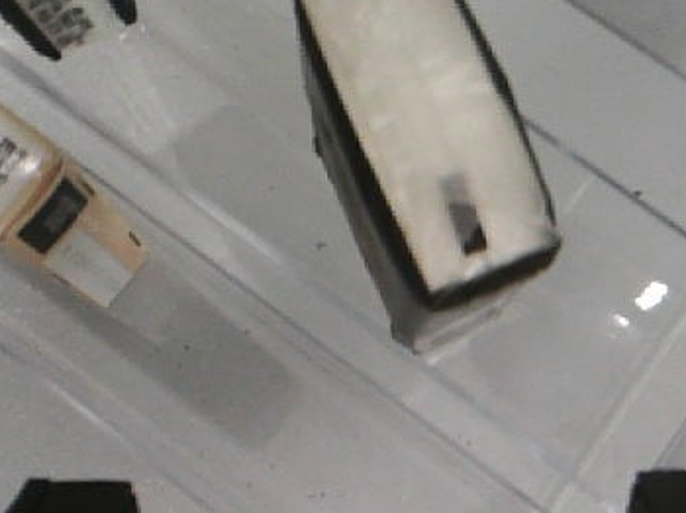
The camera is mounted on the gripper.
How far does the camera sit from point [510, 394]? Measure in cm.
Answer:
28.4 centimeters
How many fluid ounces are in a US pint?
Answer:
16 fluid ounces
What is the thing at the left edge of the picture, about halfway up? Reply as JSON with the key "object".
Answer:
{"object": "tan package with a dark label"}
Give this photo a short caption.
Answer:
Packages on a clear surface
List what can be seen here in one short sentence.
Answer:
There is a cream and black box-like package, a tan package, part of another item with black edges, a clear plastic surface and two dark gripper tips.
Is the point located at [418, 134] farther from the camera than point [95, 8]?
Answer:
no
